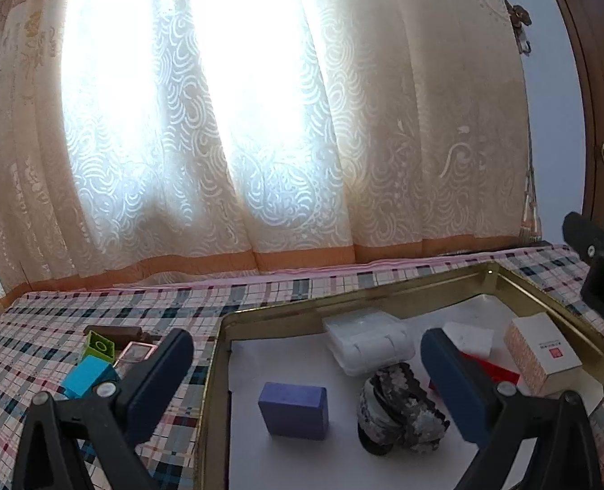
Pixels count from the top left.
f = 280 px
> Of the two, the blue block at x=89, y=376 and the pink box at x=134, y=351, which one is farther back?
the pink box
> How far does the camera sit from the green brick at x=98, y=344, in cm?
20.8 centimetres
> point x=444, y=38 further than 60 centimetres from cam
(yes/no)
no
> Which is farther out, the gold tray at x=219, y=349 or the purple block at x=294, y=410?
the gold tray
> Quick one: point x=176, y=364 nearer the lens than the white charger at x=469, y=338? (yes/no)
yes
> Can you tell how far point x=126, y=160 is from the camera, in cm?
35.8 centimetres
